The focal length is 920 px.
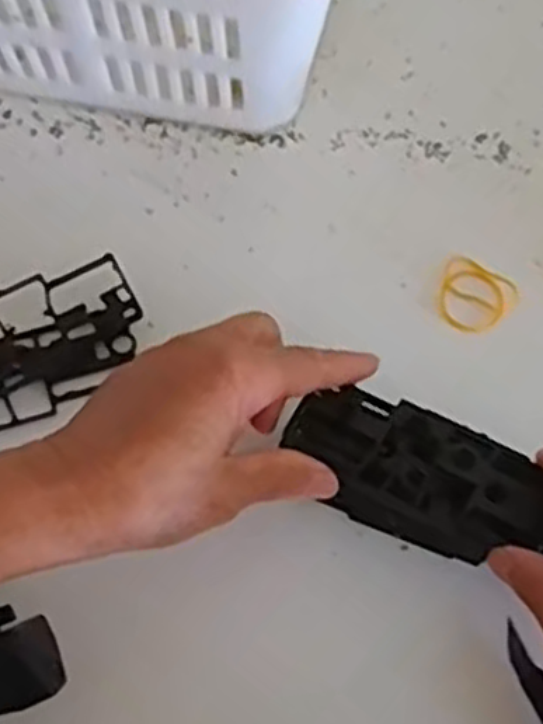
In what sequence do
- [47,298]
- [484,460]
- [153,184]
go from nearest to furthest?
[484,460], [47,298], [153,184]

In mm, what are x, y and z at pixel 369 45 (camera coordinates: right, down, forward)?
(50, -159, 514)

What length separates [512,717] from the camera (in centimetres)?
36.8

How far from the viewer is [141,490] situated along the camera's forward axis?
0.989 ft

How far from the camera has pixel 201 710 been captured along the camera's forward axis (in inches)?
15.61

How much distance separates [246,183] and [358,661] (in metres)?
0.237

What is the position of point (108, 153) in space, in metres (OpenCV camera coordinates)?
(-0.081, -0.100, 0.481)

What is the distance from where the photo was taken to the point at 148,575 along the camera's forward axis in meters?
0.401

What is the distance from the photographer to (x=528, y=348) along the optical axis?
433 millimetres

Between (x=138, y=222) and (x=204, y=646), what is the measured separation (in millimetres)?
204

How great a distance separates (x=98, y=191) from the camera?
46.8 centimetres

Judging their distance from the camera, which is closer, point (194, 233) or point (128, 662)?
point (128, 662)

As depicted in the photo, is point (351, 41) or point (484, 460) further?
point (351, 41)

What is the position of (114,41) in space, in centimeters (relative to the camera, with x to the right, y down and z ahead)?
(-7.0, -13.8, 43.9)

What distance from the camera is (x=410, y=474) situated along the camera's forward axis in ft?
1.218

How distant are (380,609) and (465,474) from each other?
7.4 cm

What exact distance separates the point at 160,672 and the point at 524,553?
6.65 inches

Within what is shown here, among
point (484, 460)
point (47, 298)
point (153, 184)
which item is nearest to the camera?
point (484, 460)

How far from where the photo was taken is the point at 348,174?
47.7 centimetres

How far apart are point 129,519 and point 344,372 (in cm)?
11.2

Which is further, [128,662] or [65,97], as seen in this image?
[65,97]

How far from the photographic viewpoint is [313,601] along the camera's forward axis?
401 mm

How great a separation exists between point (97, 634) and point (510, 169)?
30.0 cm
